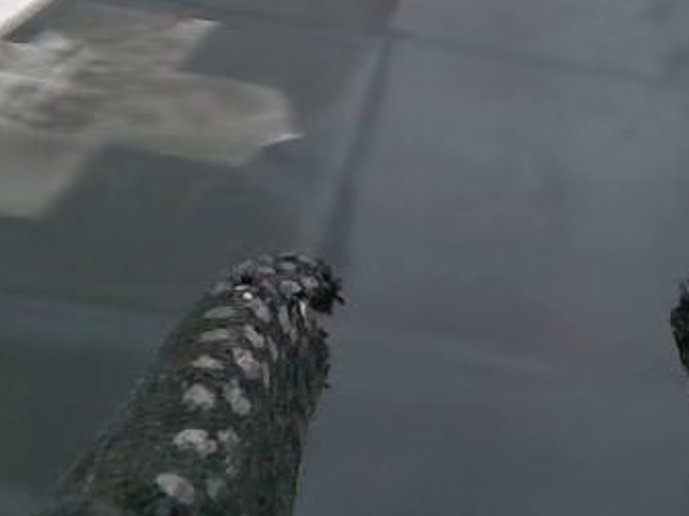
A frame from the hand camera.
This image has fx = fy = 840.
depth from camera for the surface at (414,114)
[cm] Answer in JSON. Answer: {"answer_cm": 32.8}
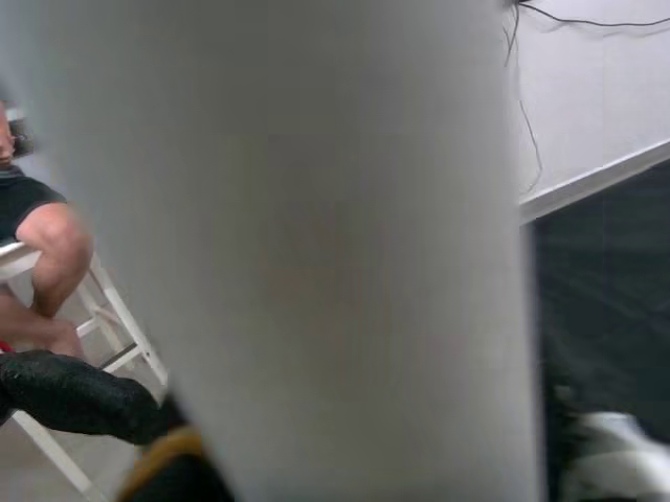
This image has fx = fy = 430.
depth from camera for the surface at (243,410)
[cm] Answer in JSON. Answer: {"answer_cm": 6.6}
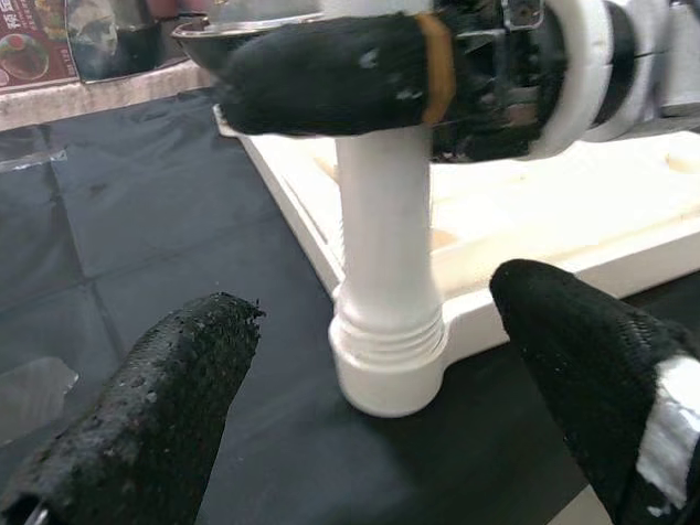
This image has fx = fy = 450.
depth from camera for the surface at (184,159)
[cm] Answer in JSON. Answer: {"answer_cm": 53.4}
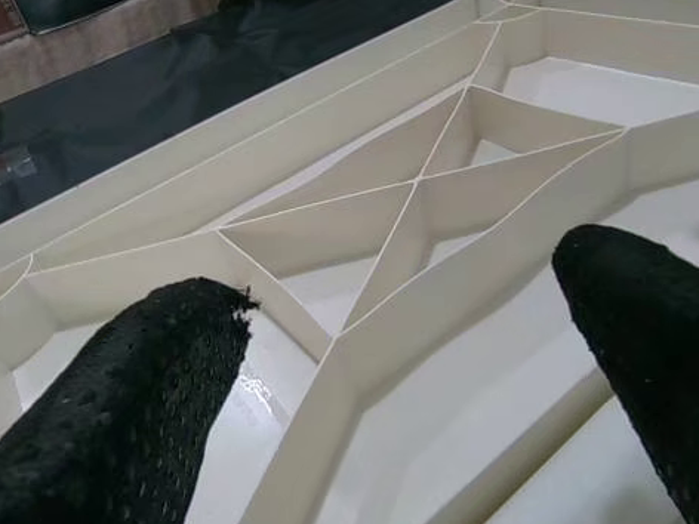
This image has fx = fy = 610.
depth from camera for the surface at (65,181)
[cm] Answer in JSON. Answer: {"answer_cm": 46.5}
